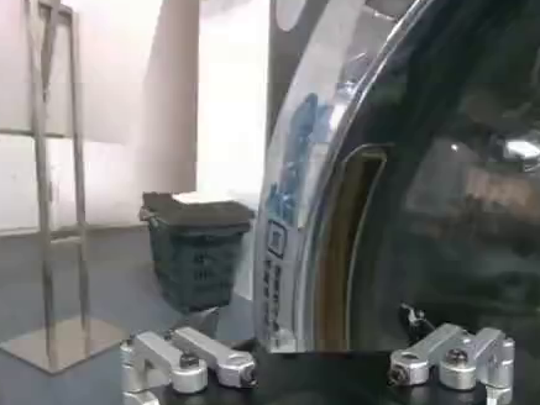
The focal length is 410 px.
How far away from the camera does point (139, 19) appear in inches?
54.65

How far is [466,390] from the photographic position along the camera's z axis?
12.4cm

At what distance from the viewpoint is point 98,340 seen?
1.32m

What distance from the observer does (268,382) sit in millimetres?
133

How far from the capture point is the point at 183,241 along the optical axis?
1397 millimetres

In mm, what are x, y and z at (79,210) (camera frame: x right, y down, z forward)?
(-598, 26, 1319)

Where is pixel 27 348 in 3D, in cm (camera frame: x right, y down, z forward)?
(-74.3, 45.0, 127.1)

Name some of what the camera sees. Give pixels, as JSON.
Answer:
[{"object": "sticker", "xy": [281, 217]}]

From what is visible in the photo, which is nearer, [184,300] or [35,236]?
[184,300]

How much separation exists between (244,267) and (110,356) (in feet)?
1.76

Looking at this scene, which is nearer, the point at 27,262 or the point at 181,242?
the point at 181,242

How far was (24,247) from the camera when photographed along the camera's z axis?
244.3 centimetres

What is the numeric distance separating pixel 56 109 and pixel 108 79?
191mm

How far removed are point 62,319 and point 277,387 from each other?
1585 mm

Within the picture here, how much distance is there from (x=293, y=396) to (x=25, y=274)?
7.167 ft

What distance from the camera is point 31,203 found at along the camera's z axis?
8.737ft

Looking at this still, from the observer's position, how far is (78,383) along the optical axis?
3.582 ft
